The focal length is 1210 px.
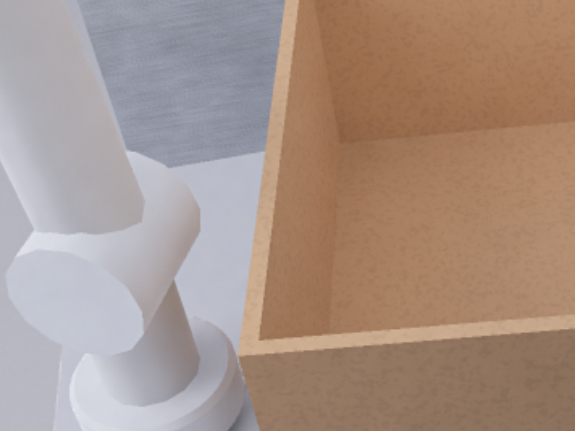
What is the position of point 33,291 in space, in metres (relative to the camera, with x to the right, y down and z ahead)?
(-0.137, 0.041, 0.667)

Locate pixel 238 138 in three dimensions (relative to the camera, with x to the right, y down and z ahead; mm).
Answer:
(-51, -81, 1289)

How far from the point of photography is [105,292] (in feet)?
2.13

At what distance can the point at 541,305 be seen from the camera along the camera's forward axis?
0.78m

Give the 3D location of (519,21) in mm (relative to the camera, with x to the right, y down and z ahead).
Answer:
(169, -141, 877)

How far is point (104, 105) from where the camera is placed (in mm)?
634

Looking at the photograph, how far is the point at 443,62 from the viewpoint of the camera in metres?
0.90

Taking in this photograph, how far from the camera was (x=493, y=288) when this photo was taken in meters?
0.80

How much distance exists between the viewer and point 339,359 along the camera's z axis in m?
0.55

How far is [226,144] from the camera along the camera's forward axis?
129.3 cm

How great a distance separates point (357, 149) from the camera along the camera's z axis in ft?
3.11

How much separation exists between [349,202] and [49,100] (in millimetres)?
341

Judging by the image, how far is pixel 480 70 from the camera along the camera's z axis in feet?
2.97
